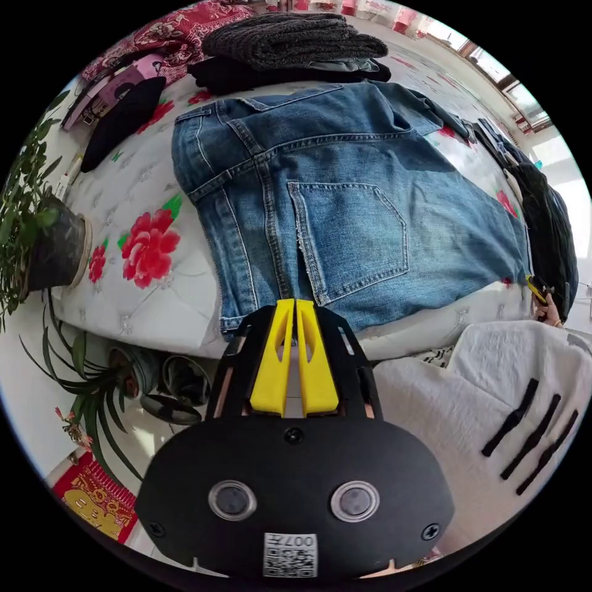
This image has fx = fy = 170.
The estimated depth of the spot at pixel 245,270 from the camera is 8 inches.
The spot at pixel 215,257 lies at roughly 8 inches from the camera.
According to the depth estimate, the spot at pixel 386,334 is 8 inches from the camera.
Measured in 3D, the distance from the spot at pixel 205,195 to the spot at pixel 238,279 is 5 inches.
